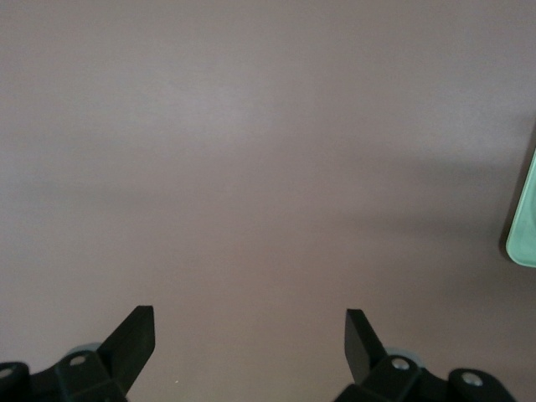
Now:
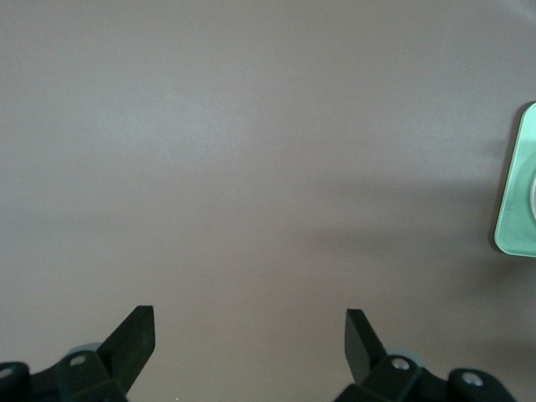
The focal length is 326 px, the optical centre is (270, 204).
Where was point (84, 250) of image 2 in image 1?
[90, 243]
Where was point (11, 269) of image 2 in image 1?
[29, 258]
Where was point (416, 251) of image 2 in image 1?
[418, 254]
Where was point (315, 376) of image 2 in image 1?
[311, 373]
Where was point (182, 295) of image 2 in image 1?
[182, 288]
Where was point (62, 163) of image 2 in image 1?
[67, 160]
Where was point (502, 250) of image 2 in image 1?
[513, 259]
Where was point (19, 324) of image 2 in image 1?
[39, 307]
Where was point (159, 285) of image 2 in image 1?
[160, 278]
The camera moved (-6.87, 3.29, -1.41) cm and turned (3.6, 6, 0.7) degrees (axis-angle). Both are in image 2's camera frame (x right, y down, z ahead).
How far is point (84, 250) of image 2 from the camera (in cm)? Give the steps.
Same point in image 1: (90, 243)
Lens distortion: small
With the camera's turn undone = (90, 243) rotated by (-3.6, -6, -0.7) degrees = (41, 270)
Parallax in x = 41 − 84 = -43 px
Pixels from centre = 41 − 270 = -229 px
Depth = (focal length × move right − pixels from centre × move ahead) / parallax = (326 × (-6.87) − (-229) × (-1.41)) / (-43) = (-2239.62 − 322.89) / (-43) = -2562.51 / (-43) = 59.6 cm
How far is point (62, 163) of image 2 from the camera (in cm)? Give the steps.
Same point in image 1: (67, 160)
Lens distortion: small
With the camera's turn undone = (67, 160) rotated by (-3.6, -6, -0.7) degrees = (17, 181)
Parallax in x = 17 − 62 = -45 px
Pixels from centre = 17 − 270 = -253 px
Depth = (focal length × move right − pixels from centre × move ahead) / parallax = (326 × (-6.87) − (-253) × (-1.41)) / (-45) = (-2239.62 − 356.73) / (-45) = -2596.35 / (-45) = 57.7 cm
